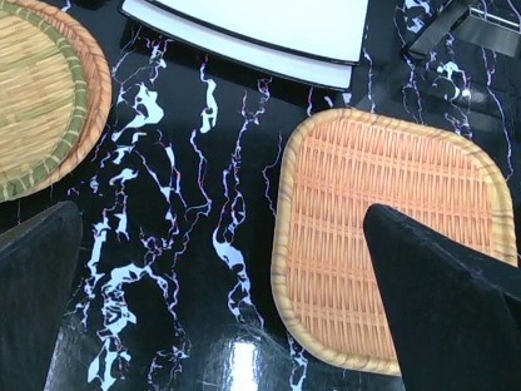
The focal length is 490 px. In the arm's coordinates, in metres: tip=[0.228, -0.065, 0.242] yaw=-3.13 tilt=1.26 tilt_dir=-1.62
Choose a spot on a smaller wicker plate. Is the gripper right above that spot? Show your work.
Smaller wicker plate: at (90, 54)
Where the gripper would land: (174, 298)
Offset right in the image ≈ -0.080 m
Offset up in the image ≈ 0.189 m
Image right, in the arm's axes = (cos(yaw), sin(yaw)) = (cos(-3.13), sin(-3.13)) = (-1.000, -0.012)
Image up, in the arm's axes = (-sin(yaw), cos(yaw)) = (0.012, -1.000)
Move = offset right · image right + offset up · image up = -0.080 · (-1.000, -0.012) + 0.189 · (0.012, -1.000) = (0.082, -0.188) m
New position = tip + move = (0.228, -0.065) + (0.082, -0.188) = (0.310, -0.253) m
Length of the move = √(0.082² + (-0.188)²) = 0.205 m
Lined up (within 0.02 m)? 0.205 ≥ 0.02, so no
